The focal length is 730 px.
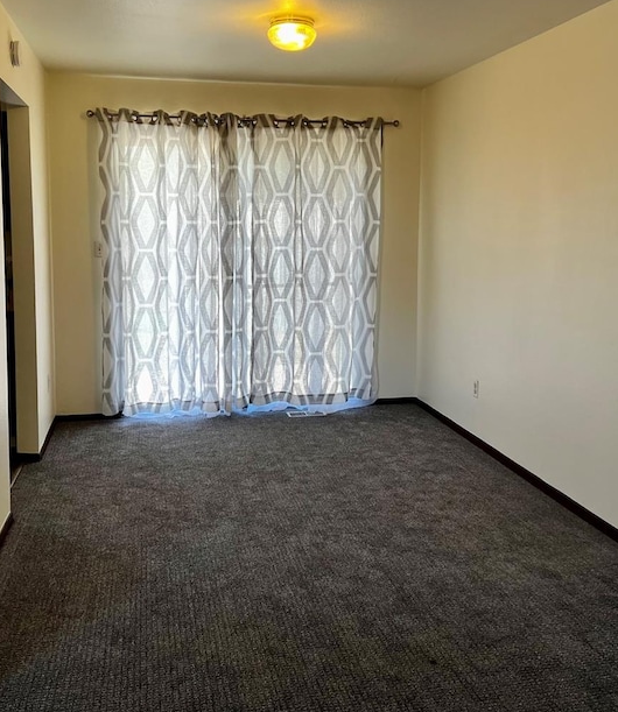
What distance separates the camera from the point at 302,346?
5430 millimetres

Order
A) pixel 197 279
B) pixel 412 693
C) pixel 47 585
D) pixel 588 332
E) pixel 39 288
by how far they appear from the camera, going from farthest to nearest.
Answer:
pixel 197 279, pixel 39 288, pixel 588 332, pixel 47 585, pixel 412 693

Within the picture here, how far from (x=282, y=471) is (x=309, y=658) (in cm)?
184

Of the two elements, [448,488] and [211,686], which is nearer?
[211,686]

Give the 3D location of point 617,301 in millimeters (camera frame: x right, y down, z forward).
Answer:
(1360, -242, 3189)

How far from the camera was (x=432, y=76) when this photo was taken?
16.1 ft

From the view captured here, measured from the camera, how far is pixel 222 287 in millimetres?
5225

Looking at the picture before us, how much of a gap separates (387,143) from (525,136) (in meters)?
1.61

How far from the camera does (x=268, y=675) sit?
224cm

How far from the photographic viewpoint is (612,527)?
129 inches

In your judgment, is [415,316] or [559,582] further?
[415,316]

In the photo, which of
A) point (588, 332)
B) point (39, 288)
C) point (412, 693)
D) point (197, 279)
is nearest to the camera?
point (412, 693)

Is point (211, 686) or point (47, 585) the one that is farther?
point (47, 585)

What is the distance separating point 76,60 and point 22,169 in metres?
0.87

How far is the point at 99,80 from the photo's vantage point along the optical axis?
4.95 meters

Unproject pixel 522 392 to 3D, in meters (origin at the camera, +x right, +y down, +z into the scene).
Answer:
(1.19, 0.20, 4.05)

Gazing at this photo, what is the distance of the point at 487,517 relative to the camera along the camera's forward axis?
3.50m

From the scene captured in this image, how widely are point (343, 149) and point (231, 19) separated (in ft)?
6.25

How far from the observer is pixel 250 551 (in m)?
3.11

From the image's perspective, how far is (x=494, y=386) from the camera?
439 cm

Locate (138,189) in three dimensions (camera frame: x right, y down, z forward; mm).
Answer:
(-1190, -1162, 5055)

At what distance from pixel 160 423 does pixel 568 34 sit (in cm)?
348

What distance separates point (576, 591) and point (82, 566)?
195 cm
